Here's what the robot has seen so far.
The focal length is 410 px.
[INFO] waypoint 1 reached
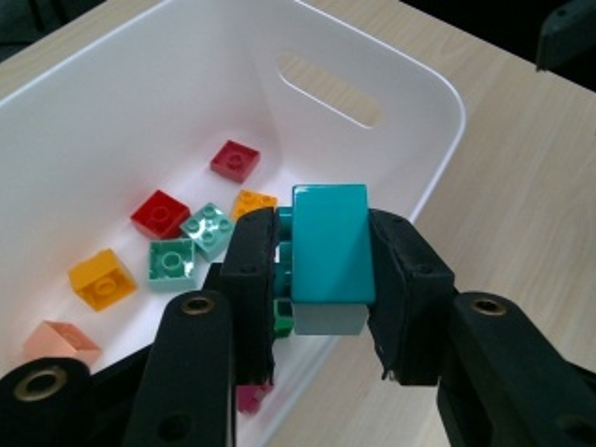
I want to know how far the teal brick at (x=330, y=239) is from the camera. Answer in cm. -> 9.0 centimetres
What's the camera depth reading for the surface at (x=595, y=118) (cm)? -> 43.5 centimetres
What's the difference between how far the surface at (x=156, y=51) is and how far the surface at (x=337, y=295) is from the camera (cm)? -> 15.9 centimetres
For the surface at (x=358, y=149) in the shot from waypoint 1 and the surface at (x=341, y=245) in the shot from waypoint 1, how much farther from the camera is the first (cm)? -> 20.5 centimetres
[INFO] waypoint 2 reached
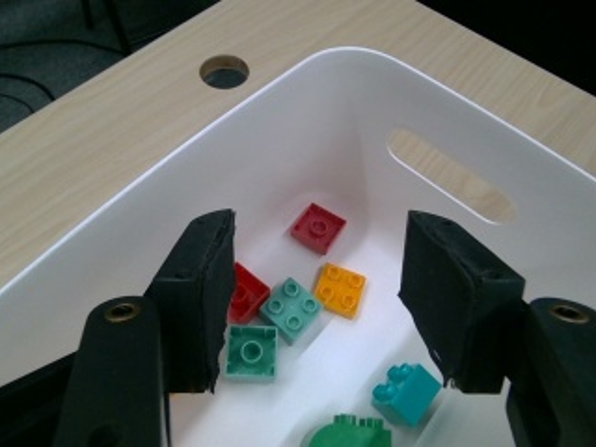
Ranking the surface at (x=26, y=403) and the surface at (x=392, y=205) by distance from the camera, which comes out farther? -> the surface at (x=392, y=205)
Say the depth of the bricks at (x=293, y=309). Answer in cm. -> 27.1 centimetres
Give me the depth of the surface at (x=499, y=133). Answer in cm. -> 19.8 centimetres
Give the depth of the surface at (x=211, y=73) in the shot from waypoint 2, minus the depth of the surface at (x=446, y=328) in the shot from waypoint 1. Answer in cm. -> 33.8 centimetres
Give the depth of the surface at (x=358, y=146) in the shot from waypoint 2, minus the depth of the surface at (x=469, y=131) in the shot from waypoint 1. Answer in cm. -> -14.3 centimetres
